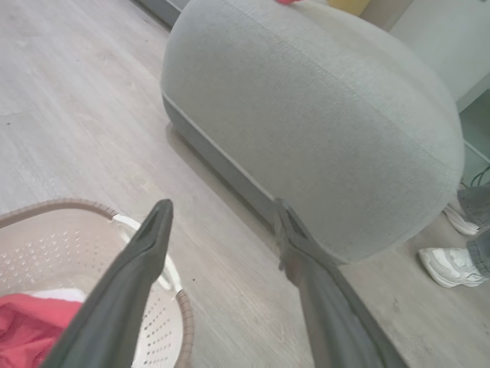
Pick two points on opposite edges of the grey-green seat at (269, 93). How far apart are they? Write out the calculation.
Physical span ≈ 55.7 cm
Edges: (169, 35), (449, 198)
Apparent span = √((449 - 169)² + (198 - 35)²) = 324 px
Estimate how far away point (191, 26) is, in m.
0.458
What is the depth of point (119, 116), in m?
0.624
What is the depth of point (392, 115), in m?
0.340
